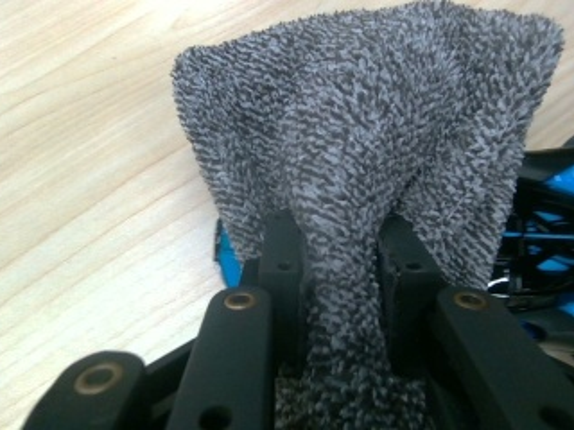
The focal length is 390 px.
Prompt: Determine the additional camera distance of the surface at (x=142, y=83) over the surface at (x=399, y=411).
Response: 8.2 cm.

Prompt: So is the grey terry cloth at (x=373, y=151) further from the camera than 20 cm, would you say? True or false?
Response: False.

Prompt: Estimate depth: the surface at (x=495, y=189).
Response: 9.5 cm.

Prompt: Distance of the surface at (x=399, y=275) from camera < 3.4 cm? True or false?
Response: False.

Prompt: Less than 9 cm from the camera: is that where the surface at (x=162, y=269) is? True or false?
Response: False.

